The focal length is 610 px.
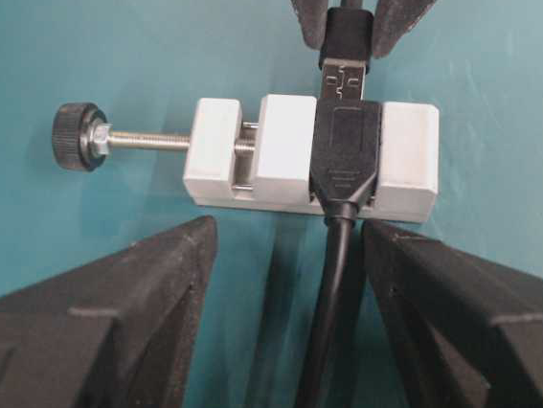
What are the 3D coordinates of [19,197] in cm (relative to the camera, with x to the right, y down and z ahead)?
(-7.7, -0.2, 18.7)

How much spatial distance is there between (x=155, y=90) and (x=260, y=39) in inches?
1.55

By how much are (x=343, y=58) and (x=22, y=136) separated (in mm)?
105

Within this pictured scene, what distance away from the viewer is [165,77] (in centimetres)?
20.1

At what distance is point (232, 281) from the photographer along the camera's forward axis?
0.172 meters

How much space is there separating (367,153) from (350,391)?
0.062 metres

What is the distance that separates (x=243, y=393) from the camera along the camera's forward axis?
0.160 metres

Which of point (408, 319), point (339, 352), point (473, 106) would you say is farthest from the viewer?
point (473, 106)

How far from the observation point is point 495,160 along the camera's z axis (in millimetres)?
183

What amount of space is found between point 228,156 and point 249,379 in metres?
0.060

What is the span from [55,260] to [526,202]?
13.8 cm

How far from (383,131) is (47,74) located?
116 millimetres

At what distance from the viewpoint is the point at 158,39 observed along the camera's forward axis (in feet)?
0.680

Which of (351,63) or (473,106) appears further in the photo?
(473,106)

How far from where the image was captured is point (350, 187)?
0.155 meters

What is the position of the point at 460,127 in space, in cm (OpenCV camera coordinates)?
(5.8, -2.4, 18.8)

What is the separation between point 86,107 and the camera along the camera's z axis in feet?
0.556

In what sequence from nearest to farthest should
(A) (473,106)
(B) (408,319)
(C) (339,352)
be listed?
(B) (408,319) → (C) (339,352) → (A) (473,106)

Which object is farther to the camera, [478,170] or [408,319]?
[478,170]

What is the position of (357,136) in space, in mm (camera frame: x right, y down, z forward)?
(23, -18, 161)

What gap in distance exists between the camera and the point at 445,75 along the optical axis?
0.642 feet

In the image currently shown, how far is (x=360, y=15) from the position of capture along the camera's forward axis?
0.548 ft

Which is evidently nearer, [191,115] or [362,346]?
[362,346]
